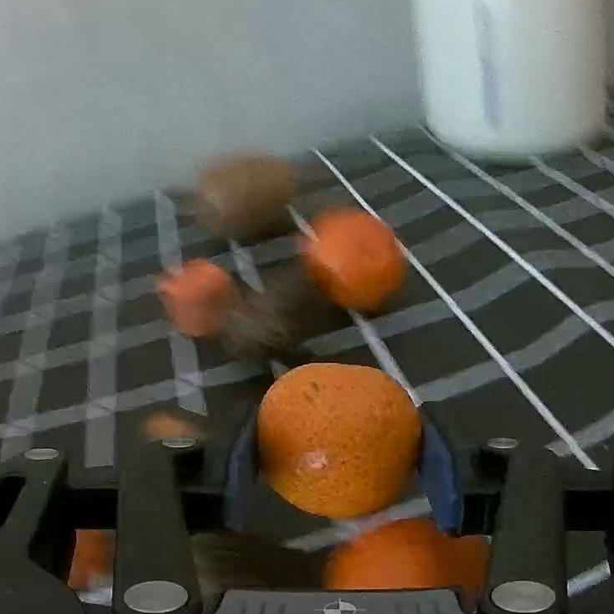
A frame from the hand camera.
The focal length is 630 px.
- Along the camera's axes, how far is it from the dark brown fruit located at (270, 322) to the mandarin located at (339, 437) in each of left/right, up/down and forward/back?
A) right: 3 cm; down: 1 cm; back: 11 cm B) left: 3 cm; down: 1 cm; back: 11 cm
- A) right: 3 cm; down: 1 cm; back: 11 cm
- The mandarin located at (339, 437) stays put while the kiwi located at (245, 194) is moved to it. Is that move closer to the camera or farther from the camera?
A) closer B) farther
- A) closer
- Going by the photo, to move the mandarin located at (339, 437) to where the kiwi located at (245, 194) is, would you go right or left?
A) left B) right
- A) left
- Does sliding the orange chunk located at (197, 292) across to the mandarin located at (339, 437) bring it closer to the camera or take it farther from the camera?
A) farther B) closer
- B) closer
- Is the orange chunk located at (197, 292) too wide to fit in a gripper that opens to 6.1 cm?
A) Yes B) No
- B) No
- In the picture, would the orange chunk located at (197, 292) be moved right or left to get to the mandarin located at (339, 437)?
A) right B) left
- A) right
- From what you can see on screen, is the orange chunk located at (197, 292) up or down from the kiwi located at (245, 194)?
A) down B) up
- A) down
